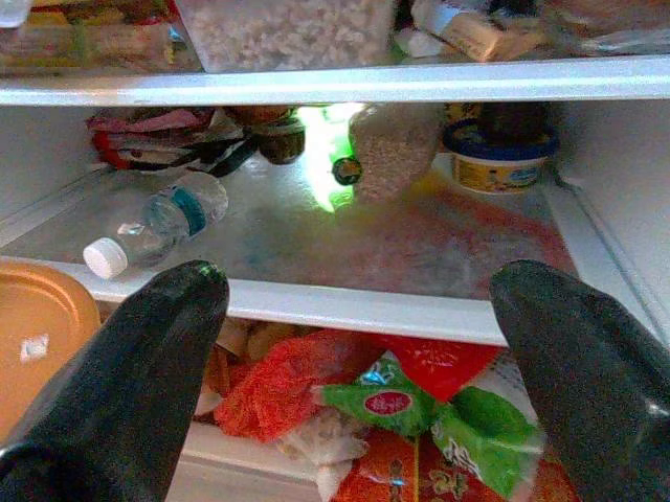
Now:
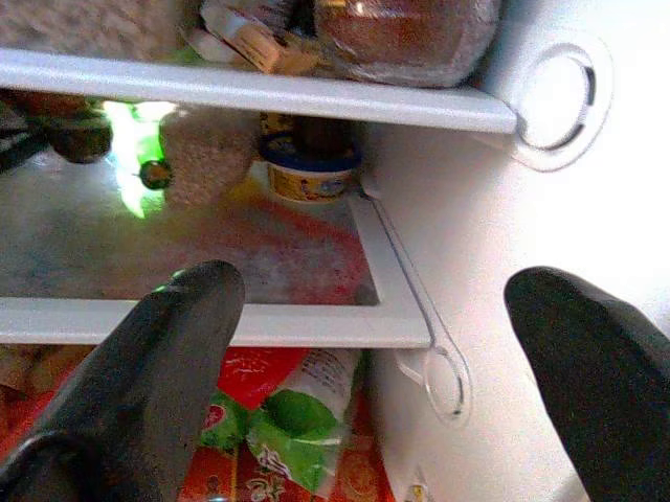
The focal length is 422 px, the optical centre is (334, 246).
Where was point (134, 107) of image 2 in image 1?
[325, 109]
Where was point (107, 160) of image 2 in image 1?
[301, 160]
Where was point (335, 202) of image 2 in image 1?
[528, 192]
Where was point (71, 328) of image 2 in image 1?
[286, 310]
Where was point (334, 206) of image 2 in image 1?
[527, 196]
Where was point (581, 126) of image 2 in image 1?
out of view
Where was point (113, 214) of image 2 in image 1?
[311, 209]
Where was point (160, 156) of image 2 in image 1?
[350, 153]
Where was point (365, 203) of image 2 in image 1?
[564, 192]
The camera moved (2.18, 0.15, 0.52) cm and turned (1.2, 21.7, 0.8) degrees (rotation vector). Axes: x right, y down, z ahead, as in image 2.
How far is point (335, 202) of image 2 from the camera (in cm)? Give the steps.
In image 1: (528, 192)
Lens distortion: small
Corrected for the turn = (528, 192) rotated by (-1.2, -21.7, -0.8) degrees = (355, 204)
Shift in x = 355 - 335 = 20 px
Pixels from centre = 355 - 334 = 21 px
Depth = (focal length * move right - pixels from centre * move ahead) / shift = (422 * 2.18 - 21 * 0.52) / 20 = (919.96 - 10.92) / 20 = 909.04 / 20 = 45.5 cm
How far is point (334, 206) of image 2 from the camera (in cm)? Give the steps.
In image 1: (527, 196)
Lens distortion: small
Corrected for the turn = (527, 196) rotated by (-1.2, -21.7, -0.8) degrees = (354, 208)
Shift in x = 354 - 334 = 20 px
Pixels from centre = 354 - 334 = 20 px
Depth = (focal length * move right - pixels from centre * move ahead) / shift = (422 * 2.18 - 20 * 0.52) / 20 = (919.96 - 10.4) / 20 = 909.56 / 20 = 45.5 cm
